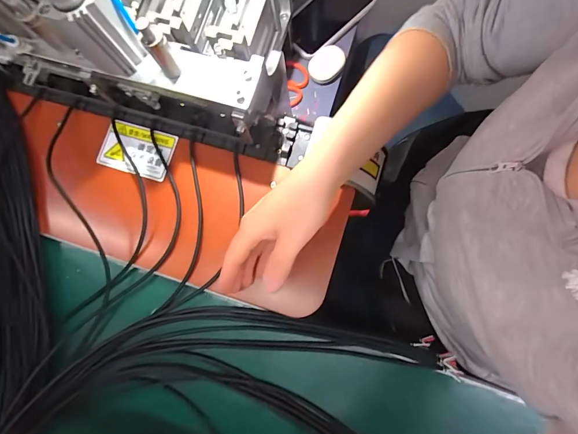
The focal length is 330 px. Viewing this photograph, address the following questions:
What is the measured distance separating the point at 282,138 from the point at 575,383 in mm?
305

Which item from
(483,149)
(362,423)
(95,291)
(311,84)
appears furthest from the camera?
(311,84)

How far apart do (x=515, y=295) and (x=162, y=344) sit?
320mm

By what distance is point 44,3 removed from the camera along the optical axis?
237mm

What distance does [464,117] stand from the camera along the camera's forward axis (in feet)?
1.47

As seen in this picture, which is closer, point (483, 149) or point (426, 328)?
point (483, 149)

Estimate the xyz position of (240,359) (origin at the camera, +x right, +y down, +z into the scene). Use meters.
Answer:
(-0.050, 0.147, 0.337)

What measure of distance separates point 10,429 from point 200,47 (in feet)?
1.45

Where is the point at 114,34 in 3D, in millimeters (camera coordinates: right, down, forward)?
(-143, -150, 268)

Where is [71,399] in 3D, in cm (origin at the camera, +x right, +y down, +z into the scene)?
(-21.7, 18.3, 32.7)

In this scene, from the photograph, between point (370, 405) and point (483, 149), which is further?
point (370, 405)

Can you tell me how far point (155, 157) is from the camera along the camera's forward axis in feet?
1.23

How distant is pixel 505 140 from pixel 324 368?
0.26m

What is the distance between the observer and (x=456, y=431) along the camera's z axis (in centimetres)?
31.5

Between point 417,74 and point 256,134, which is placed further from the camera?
point 256,134

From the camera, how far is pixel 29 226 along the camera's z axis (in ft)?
1.22

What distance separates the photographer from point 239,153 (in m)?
0.36

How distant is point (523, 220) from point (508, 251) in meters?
0.02

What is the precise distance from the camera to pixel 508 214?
220mm

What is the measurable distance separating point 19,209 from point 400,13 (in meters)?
2.24

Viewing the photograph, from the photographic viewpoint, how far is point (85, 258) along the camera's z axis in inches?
14.52

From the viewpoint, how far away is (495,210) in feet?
0.75

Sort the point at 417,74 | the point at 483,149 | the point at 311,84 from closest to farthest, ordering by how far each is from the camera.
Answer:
the point at 483,149
the point at 417,74
the point at 311,84
